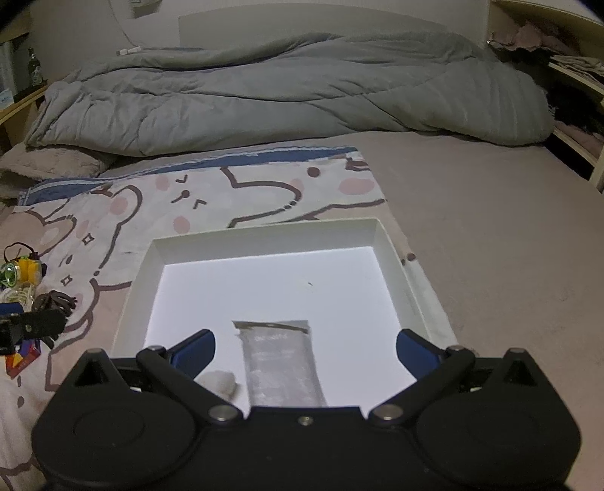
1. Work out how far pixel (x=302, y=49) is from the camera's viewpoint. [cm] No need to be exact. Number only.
78
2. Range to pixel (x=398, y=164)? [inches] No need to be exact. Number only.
23
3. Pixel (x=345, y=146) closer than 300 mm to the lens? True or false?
False
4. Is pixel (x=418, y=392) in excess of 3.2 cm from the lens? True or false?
True
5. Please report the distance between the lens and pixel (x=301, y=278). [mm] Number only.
355
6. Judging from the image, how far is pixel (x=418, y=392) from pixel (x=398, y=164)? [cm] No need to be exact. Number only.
60
